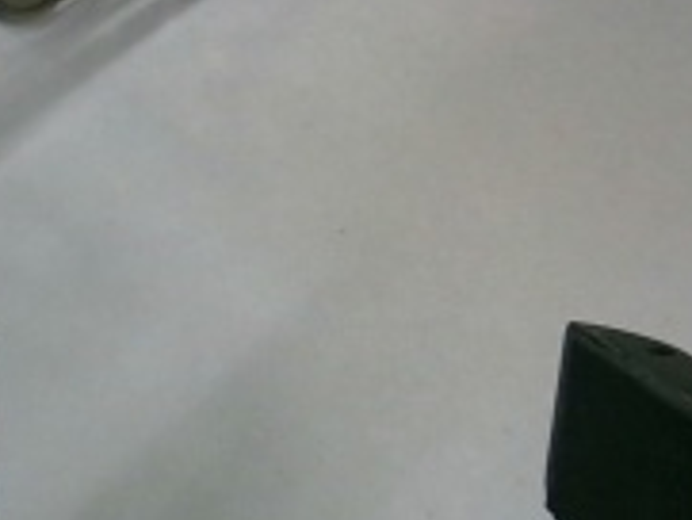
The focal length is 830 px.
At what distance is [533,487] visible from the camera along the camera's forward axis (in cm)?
17.2

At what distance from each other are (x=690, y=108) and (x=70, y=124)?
16.3cm

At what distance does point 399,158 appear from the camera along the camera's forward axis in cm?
21.0

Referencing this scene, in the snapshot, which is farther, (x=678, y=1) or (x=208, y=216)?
(x=678, y=1)

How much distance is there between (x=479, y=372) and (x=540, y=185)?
56 millimetres

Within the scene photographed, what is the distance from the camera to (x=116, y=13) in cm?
21.4

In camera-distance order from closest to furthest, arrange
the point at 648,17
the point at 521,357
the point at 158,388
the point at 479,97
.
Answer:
the point at 158,388
the point at 521,357
the point at 479,97
the point at 648,17

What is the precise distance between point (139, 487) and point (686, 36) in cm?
20.1

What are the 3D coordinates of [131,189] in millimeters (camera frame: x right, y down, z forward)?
(-49, -16, 187)

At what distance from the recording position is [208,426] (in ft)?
0.529

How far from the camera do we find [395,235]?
197 mm

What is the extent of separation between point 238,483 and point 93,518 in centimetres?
2.8

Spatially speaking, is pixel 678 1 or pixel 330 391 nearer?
pixel 330 391

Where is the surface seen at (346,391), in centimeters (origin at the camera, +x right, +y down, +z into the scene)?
(-0.1, 2.7, 17.3)

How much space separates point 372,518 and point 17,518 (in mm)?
67

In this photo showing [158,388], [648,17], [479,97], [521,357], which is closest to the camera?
[158,388]

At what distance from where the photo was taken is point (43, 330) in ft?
0.536

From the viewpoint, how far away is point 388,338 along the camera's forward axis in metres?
0.182

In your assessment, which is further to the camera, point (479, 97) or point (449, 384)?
point (479, 97)

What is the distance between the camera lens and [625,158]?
0.745ft

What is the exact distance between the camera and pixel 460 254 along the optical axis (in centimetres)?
19.9

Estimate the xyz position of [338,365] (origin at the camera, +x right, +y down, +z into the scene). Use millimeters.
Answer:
(-2, 22, 176)

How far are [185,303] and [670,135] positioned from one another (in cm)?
13.8
